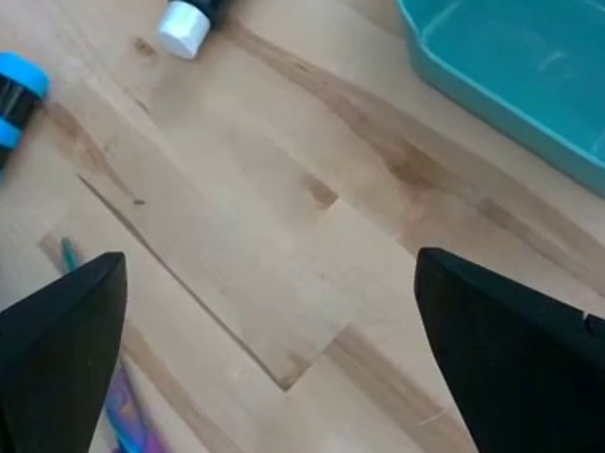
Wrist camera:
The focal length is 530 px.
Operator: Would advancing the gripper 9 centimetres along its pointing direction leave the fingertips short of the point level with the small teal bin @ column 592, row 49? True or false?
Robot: true
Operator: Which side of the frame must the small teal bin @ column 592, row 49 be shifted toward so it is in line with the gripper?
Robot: left
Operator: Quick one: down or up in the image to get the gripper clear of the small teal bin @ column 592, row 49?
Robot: down
